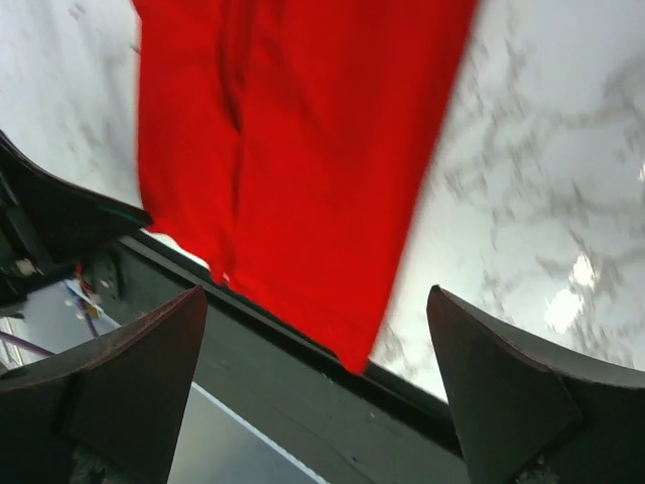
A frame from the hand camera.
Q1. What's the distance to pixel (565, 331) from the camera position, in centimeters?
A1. 19

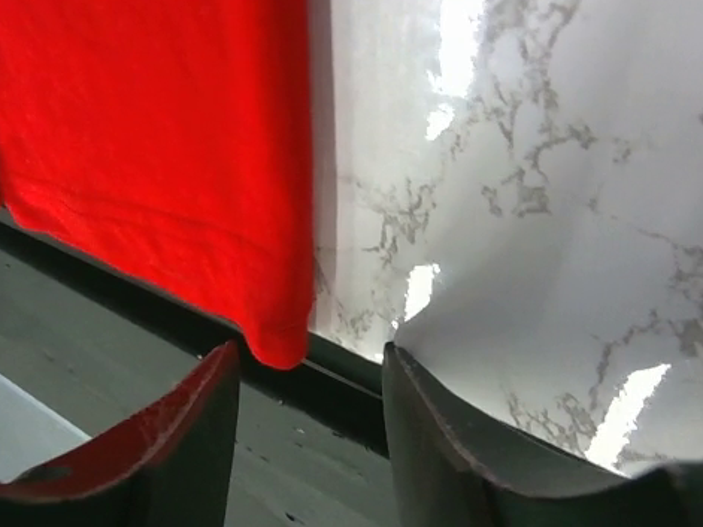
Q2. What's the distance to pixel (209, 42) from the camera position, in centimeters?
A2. 12

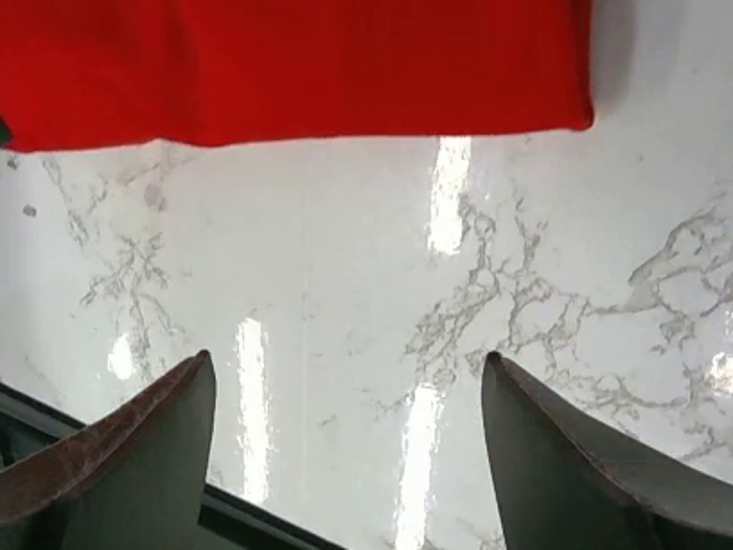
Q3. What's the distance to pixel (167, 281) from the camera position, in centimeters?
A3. 34

